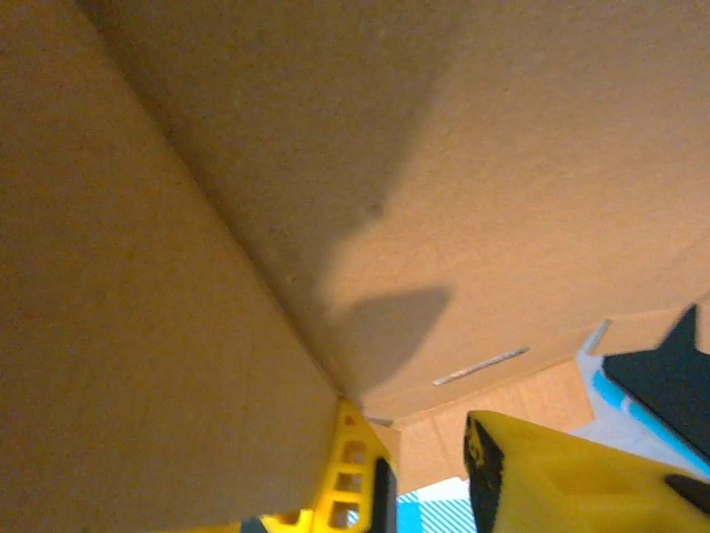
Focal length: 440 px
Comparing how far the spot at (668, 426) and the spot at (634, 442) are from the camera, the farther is the spot at (634, 442).
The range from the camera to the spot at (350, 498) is 15.2 centimetres.
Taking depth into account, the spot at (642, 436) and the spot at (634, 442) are 2.1 centimetres apart.
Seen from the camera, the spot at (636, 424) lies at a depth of 55.5 centimetres.
